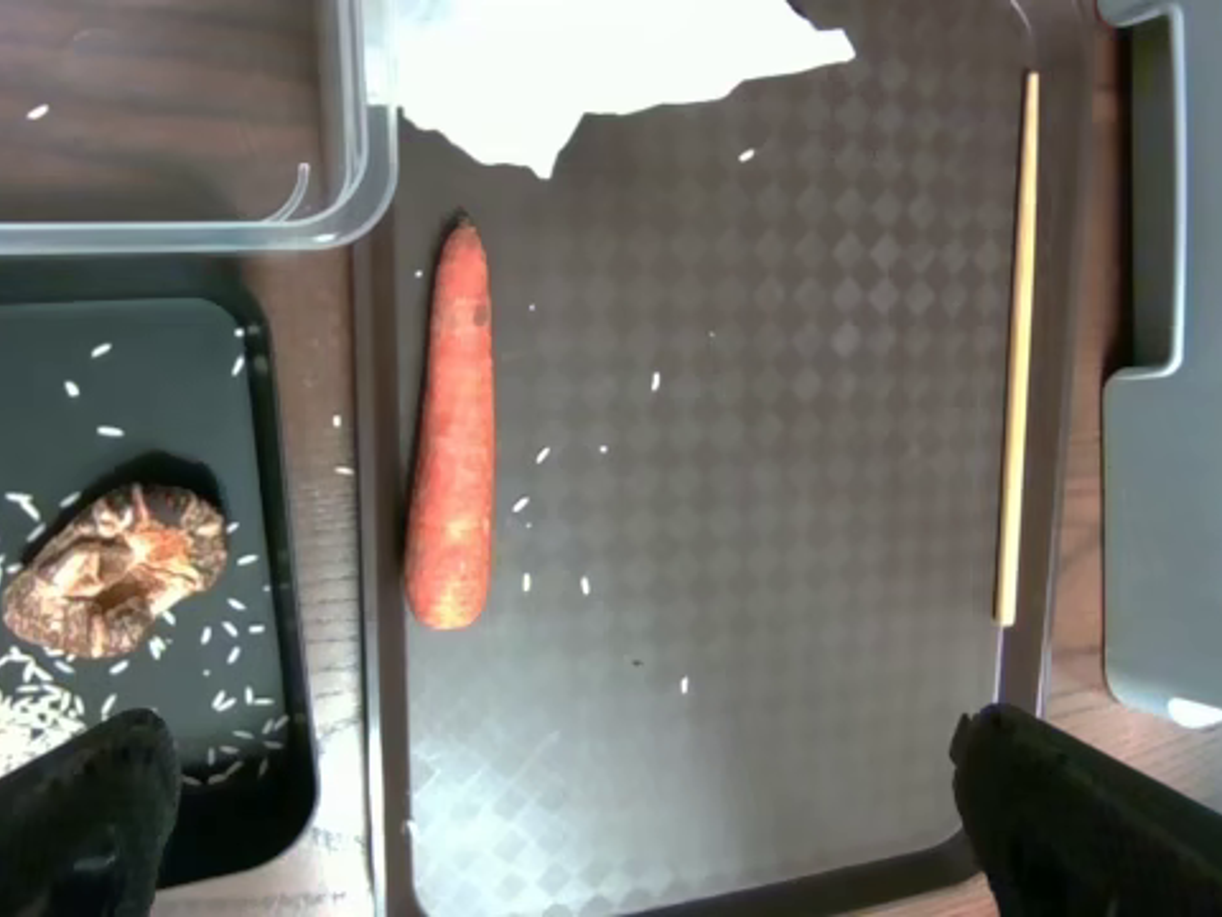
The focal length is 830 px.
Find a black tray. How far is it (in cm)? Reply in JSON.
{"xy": [660, 742], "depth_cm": 33.5}
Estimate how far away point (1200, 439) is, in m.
0.349
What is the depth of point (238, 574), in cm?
27.7
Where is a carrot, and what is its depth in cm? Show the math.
Pixel: (451, 500)
Edge pixels: (444, 628), (464, 218)
Size in the image = √((464 − 444)² + (628 − 218)²) = 410 px
Actual size ≈ 14.0 cm
Depth = focal length × actual size ÷ size in the image = 830 × 14.0 ÷ 410 = 28.3 cm
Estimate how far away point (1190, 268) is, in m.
0.346
